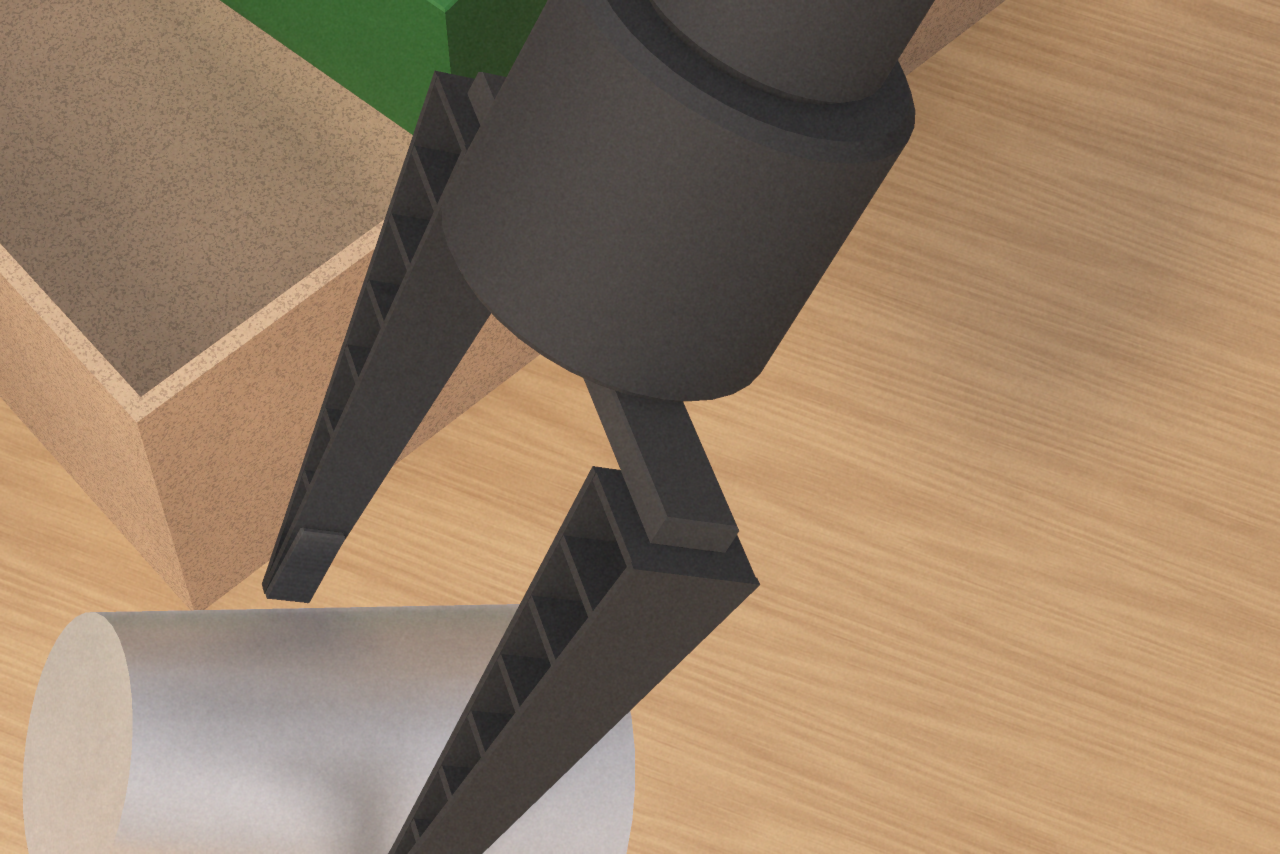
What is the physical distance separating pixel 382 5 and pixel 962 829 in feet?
0.954

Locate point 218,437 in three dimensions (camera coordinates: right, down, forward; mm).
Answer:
(-112, 3, 839)

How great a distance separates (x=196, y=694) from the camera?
566 millimetres

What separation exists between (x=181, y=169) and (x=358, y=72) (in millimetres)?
62

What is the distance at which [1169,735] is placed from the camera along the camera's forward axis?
2.923 feet

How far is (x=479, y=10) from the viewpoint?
0.918 metres

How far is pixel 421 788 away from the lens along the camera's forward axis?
579 mm

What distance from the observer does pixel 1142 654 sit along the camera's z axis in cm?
90.2

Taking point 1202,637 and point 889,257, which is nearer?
point 1202,637

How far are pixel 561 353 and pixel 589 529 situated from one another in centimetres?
3.0

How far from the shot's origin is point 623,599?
19.54 inches

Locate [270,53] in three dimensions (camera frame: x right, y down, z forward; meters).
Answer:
(-0.116, -0.117, 0.994)

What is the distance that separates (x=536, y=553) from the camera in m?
0.917

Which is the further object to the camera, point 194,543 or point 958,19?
point 958,19

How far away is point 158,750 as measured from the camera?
0.559m

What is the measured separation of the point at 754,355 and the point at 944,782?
0.390 m

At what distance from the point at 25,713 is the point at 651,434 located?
432 mm

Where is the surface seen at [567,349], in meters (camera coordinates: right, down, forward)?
(-0.012, -0.012, 0.505)

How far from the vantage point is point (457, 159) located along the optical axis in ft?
1.906

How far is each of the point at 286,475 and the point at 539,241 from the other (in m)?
0.396
